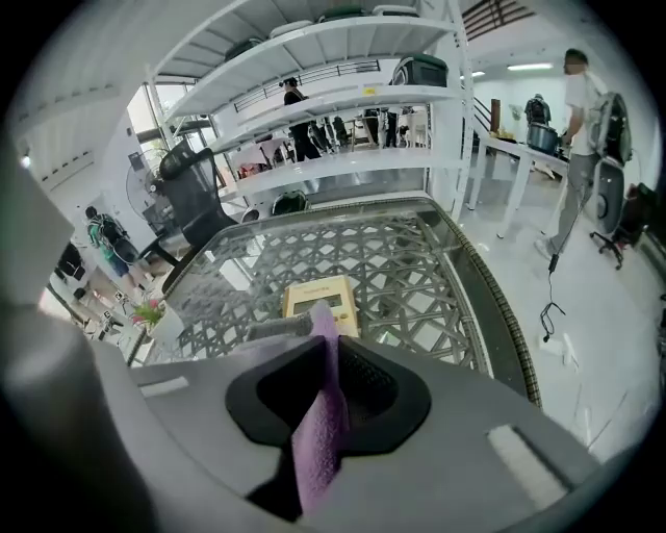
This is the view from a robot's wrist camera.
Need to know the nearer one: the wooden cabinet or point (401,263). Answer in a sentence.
I'd need a view that shows the wooden cabinet, and this one doesn't.
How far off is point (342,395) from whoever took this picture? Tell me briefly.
Depth: 3.6 inches.
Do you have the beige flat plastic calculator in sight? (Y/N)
Y
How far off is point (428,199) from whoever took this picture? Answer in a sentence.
The camera is 12.5 inches from point (428,199).
